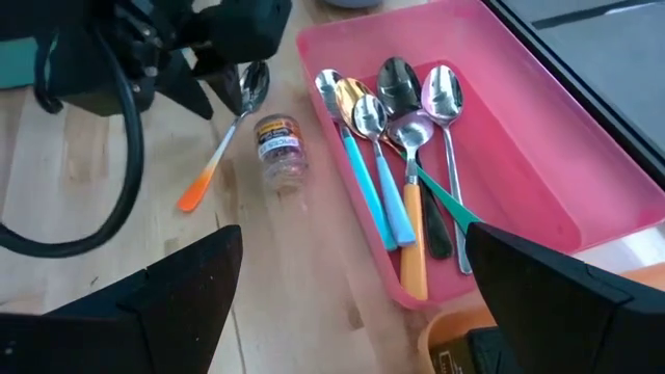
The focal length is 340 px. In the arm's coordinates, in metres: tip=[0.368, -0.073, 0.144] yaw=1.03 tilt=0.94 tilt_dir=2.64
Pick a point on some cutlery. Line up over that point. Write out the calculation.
Cutlery: at (255, 81)
Spot straight below the gripper: (360, 329)
Offset right in the image ≈ -0.094 m
Offset up in the image ≈ 0.226 m
Image right, in the arm's axes = (cos(yaw), sin(yaw)) = (cos(1.03), sin(1.03)) = (0.515, 0.857)
Image up, in the arm's axes = (-sin(yaw), cos(yaw)) = (-0.857, 0.515)
Move = offset right × image right + offset up × image up = -0.094 × (0.515, 0.857) + 0.226 × (-0.857, 0.515) = (-0.242, 0.036) m
Goal = tip + move = (0.368, -0.073) + (-0.242, 0.036) = (0.126, -0.037) m
Distance to move = √((-0.242)² + 0.036²) = 0.245 m
Lined up to begin with (within 0.02 m)? 0.245 ≥ 0.02, so no
